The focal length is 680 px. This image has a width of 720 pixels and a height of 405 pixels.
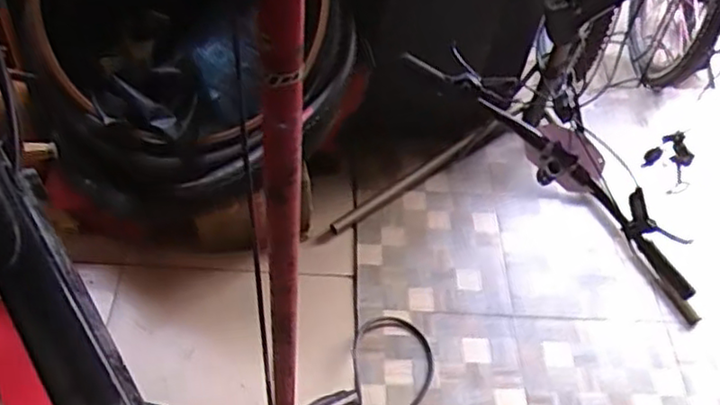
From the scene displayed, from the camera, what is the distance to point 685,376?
1.636 m

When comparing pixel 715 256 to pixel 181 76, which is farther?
pixel 715 256

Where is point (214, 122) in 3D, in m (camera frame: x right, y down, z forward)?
(-0.317, -0.174, 1.480)

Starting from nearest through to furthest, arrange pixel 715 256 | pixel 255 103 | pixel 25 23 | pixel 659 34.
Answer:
pixel 25 23, pixel 255 103, pixel 715 256, pixel 659 34

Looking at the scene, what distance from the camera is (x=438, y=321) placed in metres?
1.665

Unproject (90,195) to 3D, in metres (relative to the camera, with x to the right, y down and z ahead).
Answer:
(-0.624, -0.016, 1.573)

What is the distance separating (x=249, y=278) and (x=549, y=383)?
758mm

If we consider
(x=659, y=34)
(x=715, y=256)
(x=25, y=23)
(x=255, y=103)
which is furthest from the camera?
(x=659, y=34)

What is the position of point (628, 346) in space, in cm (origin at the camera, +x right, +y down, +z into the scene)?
(66.4, 35.5, 167.8)

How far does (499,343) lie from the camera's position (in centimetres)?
164.7

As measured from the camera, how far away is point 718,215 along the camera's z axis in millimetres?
1859

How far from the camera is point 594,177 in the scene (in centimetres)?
135.3

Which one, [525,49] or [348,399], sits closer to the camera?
[348,399]

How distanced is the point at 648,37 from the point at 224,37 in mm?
1518

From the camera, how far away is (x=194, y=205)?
60.32 inches

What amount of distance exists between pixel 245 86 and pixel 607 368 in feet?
3.562

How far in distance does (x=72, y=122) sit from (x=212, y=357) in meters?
0.602

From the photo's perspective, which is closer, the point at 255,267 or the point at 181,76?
the point at 181,76

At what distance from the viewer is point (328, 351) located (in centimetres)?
156.7

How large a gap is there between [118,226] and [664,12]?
1.766m

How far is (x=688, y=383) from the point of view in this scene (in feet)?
5.326

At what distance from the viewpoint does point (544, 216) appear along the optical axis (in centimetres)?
191.5

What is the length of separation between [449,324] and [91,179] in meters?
0.909
